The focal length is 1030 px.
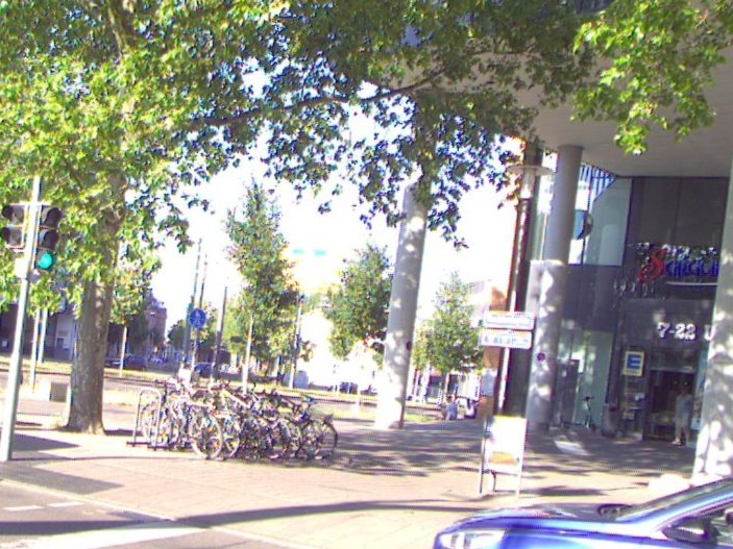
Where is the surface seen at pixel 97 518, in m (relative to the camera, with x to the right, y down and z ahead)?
(-2.63, 2.30, 9.72)

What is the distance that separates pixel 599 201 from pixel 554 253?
668 cm

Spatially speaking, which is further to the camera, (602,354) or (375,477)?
(602,354)

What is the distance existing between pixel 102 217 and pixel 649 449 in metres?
22.6

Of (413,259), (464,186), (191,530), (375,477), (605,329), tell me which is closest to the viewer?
(191,530)

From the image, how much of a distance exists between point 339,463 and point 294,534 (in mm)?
9041

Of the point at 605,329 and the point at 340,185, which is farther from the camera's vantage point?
the point at 605,329

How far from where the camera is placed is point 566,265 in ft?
122

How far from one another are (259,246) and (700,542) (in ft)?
107

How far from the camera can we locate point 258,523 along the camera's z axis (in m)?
10.6

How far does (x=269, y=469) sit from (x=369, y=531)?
4985 mm

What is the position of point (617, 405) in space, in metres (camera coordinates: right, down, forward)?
(8.41, 4.44, 37.62)

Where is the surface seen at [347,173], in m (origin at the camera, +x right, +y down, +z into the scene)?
(-0.39, -1.67, 18.26)

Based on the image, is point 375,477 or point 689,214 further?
point 689,214

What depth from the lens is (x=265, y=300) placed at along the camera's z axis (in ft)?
124

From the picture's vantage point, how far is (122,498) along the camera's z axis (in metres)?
11.0

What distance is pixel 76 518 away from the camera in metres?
9.54

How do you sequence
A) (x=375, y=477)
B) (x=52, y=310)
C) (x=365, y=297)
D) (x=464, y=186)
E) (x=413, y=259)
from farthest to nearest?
(x=365, y=297) > (x=413, y=259) > (x=464, y=186) > (x=375, y=477) > (x=52, y=310)

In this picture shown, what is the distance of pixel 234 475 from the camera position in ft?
45.4

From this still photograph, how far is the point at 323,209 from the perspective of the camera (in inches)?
719

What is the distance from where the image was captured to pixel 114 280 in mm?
15206

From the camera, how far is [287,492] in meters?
12.8

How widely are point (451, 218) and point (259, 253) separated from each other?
59.6 feet
